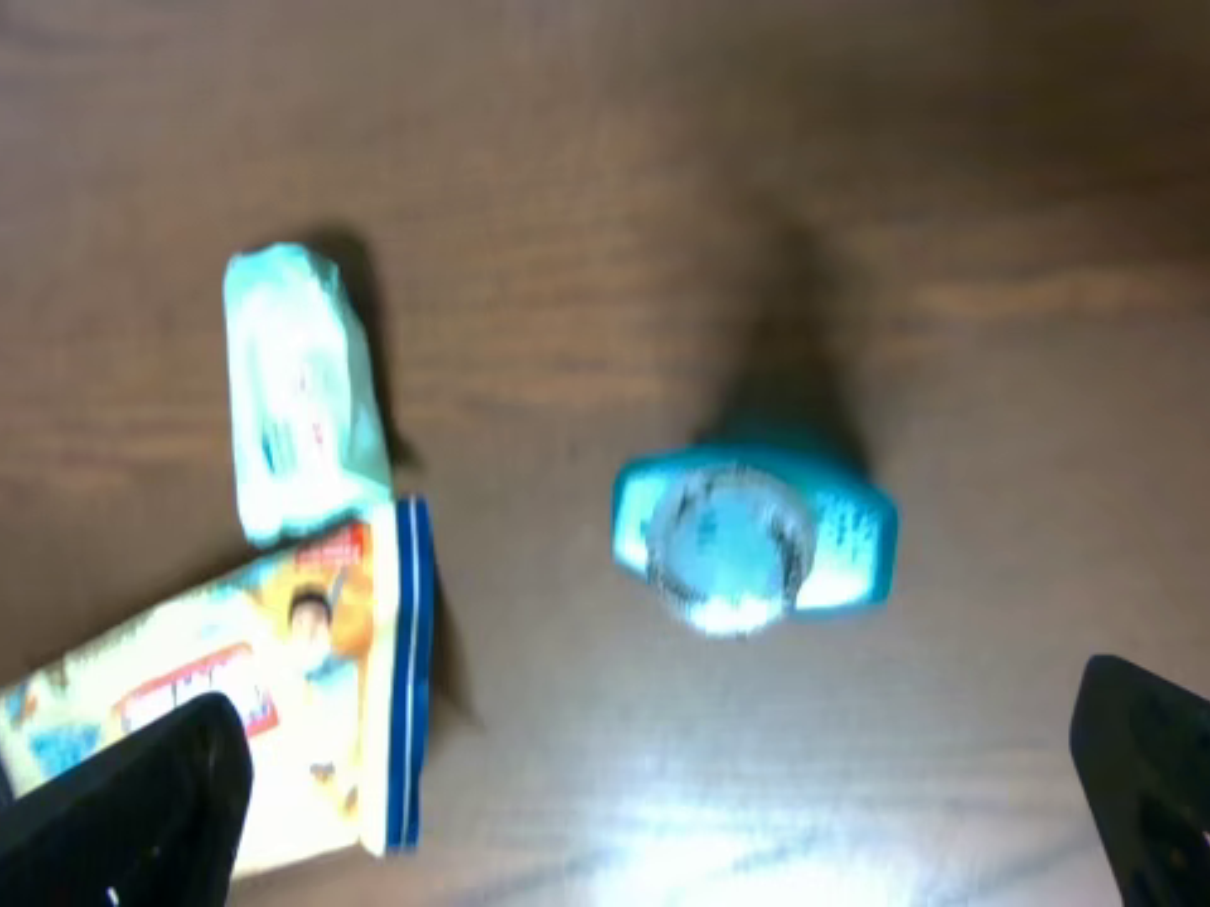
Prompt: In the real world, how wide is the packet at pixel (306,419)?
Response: 61 mm

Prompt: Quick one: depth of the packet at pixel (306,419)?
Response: 326 mm

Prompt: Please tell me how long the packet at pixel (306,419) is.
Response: 120 mm

